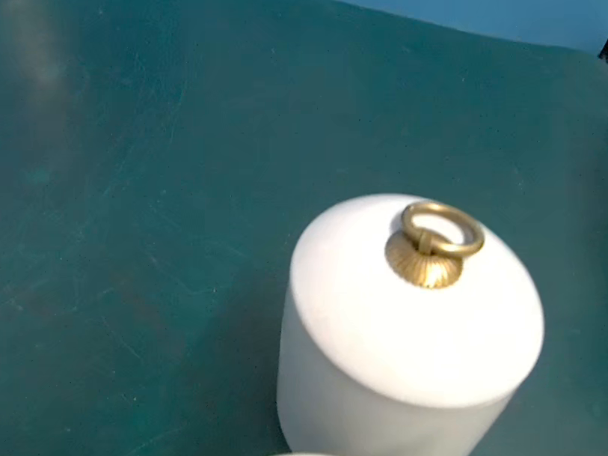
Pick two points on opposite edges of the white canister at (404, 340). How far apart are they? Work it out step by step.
Real size ≈ 6.5 cm
Edges: (286, 297), (520, 382)
Size in pixels = √((520 - 286)² + (382 - 297)²) = 249 px
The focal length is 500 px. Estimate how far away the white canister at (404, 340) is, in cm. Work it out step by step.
Depth = focal length · real size / size in pixels = 500 · 6.5 / 249 = 13.1 cm
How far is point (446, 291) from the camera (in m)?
0.135
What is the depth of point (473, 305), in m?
0.135
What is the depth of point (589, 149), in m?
0.342
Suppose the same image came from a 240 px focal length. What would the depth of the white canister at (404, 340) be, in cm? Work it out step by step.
Depth = focal length · real size / size in pixels = 240 · 6.5 / 249 = 6.3 cm
